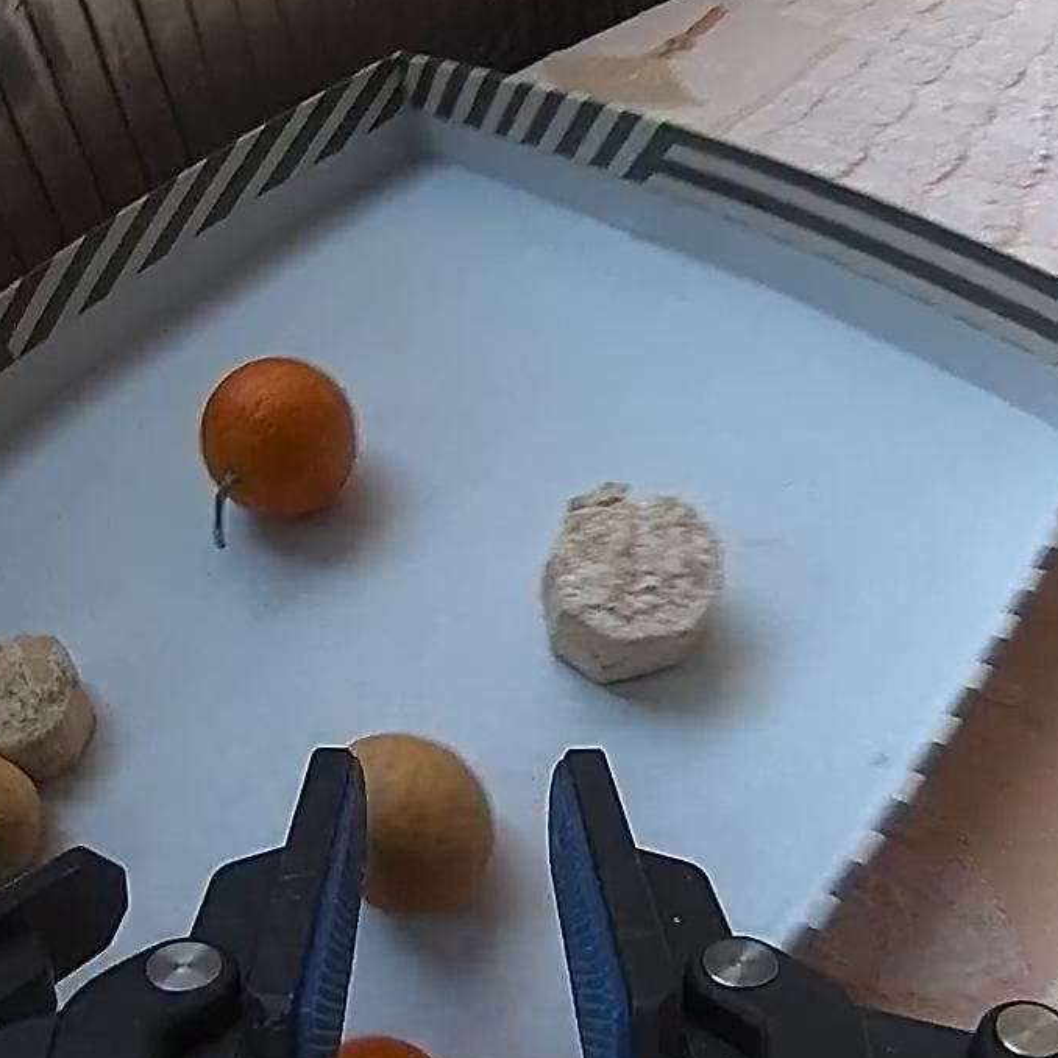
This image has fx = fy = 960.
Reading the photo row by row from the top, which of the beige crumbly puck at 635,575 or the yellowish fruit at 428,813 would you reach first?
the beige crumbly puck
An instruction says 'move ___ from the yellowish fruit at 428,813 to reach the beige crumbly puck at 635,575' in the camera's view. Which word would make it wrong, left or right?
left
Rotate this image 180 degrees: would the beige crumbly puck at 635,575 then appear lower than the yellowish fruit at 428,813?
yes
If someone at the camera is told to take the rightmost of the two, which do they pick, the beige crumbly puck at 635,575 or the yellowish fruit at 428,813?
the beige crumbly puck
